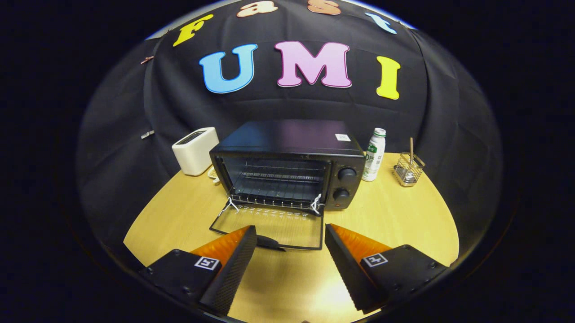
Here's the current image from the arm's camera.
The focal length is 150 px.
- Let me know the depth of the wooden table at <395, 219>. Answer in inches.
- 11.6 in
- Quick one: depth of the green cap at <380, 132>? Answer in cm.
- 37.7 cm
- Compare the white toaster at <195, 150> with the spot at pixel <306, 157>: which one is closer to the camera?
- the spot at pixel <306, 157>
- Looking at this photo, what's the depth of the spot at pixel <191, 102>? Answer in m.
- 0.591 m
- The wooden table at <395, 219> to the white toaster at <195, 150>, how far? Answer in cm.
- 73.7 cm
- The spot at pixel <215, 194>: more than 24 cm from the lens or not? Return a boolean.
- true
